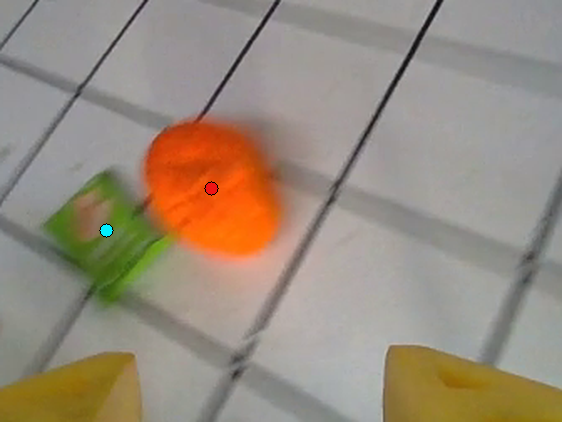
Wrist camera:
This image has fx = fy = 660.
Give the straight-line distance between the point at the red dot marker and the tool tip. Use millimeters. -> It measures 218 millimetres.
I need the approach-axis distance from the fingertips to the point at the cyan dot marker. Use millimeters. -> 233 millimetres more.
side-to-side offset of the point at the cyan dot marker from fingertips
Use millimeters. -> Approximately 78 millimetres left.
